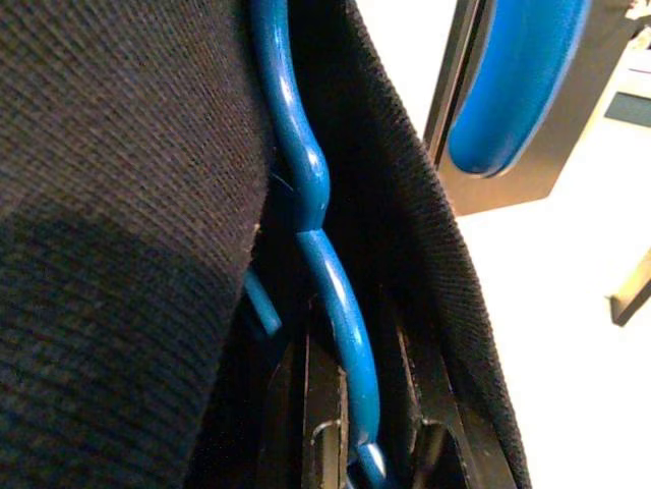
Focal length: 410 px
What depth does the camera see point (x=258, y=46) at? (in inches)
2.7 in
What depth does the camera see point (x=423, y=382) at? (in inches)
2.8 in
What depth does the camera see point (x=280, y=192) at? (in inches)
2.9 in
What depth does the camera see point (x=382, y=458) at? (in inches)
2.9 in
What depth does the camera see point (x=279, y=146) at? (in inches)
2.7 in
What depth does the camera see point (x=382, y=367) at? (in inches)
3.1 in
